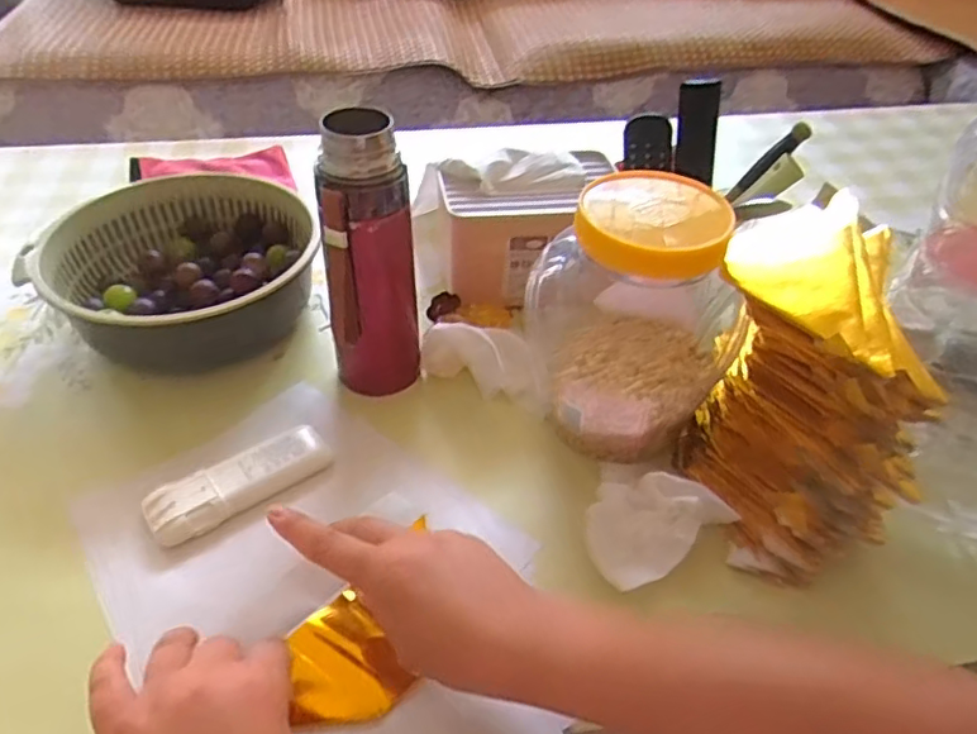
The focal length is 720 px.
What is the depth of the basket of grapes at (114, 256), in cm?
62.4
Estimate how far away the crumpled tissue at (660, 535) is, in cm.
47.7
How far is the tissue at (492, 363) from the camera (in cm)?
57.7
